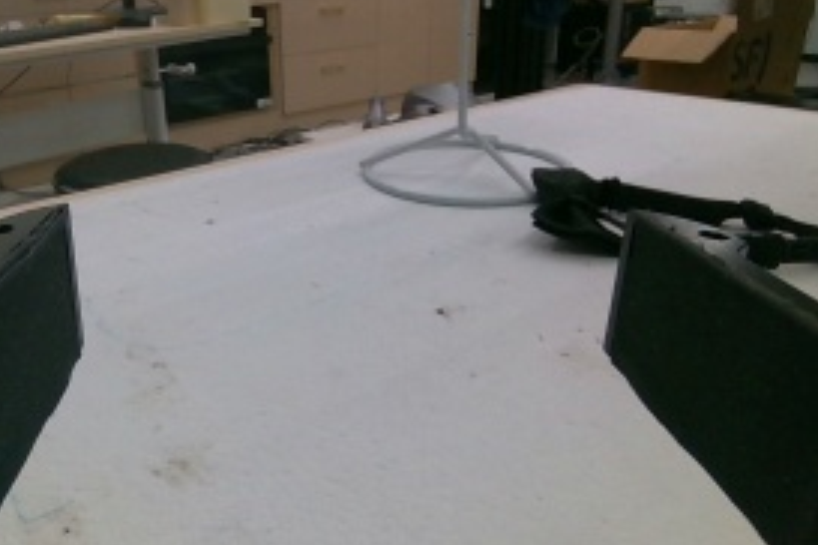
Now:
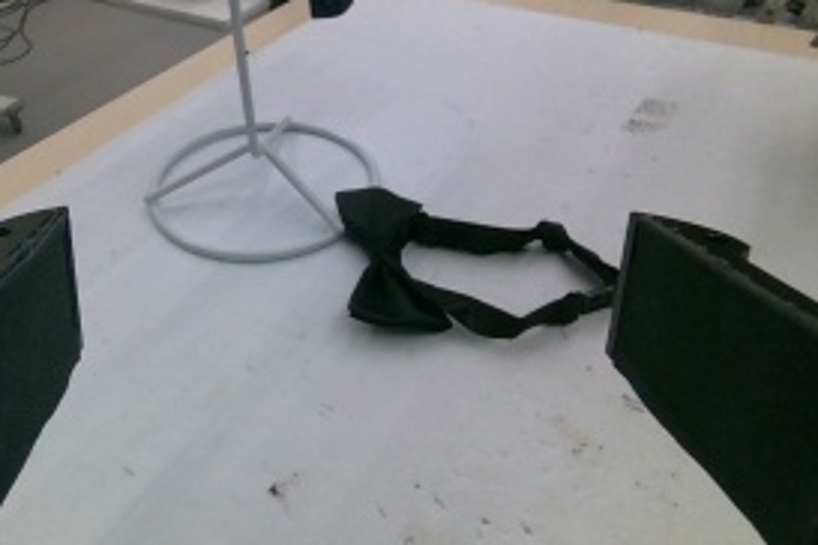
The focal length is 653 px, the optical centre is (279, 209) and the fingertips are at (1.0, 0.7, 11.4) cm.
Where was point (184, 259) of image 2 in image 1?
[386, 197]
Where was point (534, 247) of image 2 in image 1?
[735, 224]
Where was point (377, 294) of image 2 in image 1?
[561, 213]
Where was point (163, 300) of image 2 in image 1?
[363, 215]
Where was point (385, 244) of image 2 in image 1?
[574, 191]
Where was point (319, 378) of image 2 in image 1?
[495, 265]
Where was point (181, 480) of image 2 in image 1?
[358, 296]
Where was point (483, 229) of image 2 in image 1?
[680, 199]
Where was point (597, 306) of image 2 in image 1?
[799, 256]
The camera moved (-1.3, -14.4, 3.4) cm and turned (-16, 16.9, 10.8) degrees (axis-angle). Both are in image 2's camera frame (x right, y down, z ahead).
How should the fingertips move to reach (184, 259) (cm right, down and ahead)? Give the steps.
Match in image 1: (386, 197)
Lens distortion: small
With the camera's turn undone = (386, 197) rotated by (16, -16.9, -10.8) degrees = (170, 6)
Parallax in y = 6 - 259 = -253 px
Pixels from centre = 6 - 209 = -203 px
Depth = (focal length · move down - pixels from centre · move ahead) / parallax = (653 · (-14.4) - (-203) · 3.4) / (-253) = (-9403.2 - (-690.2)) / (-253) = -8713 / (-253) = 34.4 cm
Right of the camera = (x - centre x) · depth / focal length = (184 - 279) · 34.4 / 653 = -5.0 cm
Down from the camera = (y - centre y) · depth / focal length = (259 - 209) · 34.4 / 653 = 2.6 cm
From the fingertips = (right, down, depth) - fingertips = (-5.0, 2.6, 34.4) - (1.0, 0.7, 11.4) = (-6.0, 1.9, 23.0) cm
Between the fingers? no
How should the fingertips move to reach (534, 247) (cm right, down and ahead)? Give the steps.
Match in image 1: (735, 224)
Lens distortion: small
With the camera's turn undone = (735, 224) rotated by (16, -16.9, -10.8) degrees = (485, -13)
Parallax in y = -13 - 247 = -260 px
Pixels from centre = -13 - 209 = -222 px
Depth = (focal length · move down - pixels from centre · move ahead) / parallax = (653 · (-14.4) - (-222) · 3.4) / (-260) = (-9403.2 - (-754.8)) / (-260) = -8648.4 / (-260) = 33.3 cm
Right of the camera = (x - centre x) · depth / focal length = (534 - 279) · 33.3 / 653 = 13.0 cm
Down from the camera = (y - centre y) · depth / focal length = (247 - 209) · 33.3 / 653 = 1.9 cm
From the fingertips = (right, down, depth) - fingertips = (13.0, 1.9, 33.3) - (1.0, 0.7, 11.4) = (12.0, 1.2, 21.9) cm
Between the fingers? no
